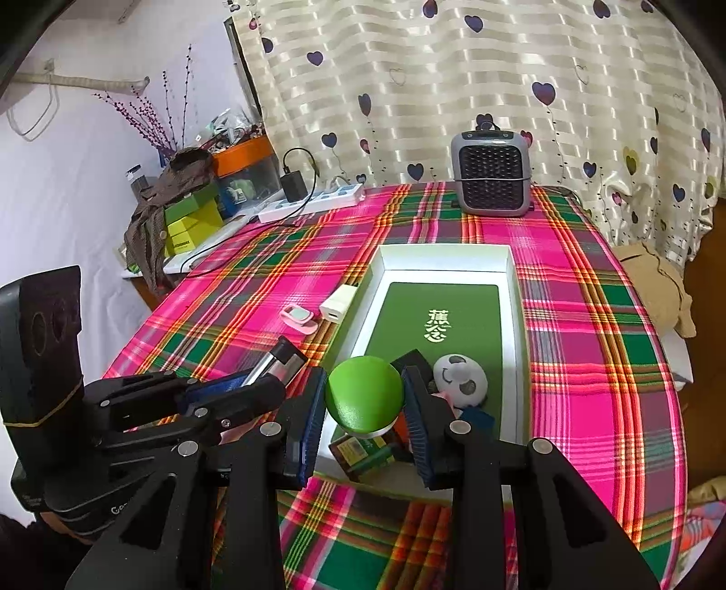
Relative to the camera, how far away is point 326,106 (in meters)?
0.64

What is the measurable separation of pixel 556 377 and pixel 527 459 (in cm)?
15.1

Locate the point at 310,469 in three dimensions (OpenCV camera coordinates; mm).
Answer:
(-15, 49, 73)

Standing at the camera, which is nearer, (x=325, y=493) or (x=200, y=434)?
(x=200, y=434)

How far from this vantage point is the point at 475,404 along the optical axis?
0.551ft

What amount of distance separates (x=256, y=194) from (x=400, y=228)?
0.61m

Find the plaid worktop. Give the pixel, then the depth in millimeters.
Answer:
[272,282], 387 millimeters

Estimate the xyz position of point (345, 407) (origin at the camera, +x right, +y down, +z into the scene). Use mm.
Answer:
(-6, 41, 105)

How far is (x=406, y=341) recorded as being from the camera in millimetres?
242

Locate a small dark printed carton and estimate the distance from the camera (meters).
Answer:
(363, 454), 0.144 meters

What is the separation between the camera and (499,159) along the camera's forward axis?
1.040 ft

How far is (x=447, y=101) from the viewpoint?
0.53 metres

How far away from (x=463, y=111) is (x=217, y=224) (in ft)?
2.44

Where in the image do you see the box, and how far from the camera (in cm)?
(446, 252), 28.6 cm

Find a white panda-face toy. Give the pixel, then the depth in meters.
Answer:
(459,375), 0.178 meters

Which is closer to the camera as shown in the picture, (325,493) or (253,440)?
(253,440)

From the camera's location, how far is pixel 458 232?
36.9 cm

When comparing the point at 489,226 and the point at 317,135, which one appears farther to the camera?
the point at 317,135

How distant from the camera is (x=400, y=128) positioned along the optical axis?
0.60 m

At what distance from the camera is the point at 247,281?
16.25 inches

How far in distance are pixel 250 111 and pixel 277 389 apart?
0.99 meters
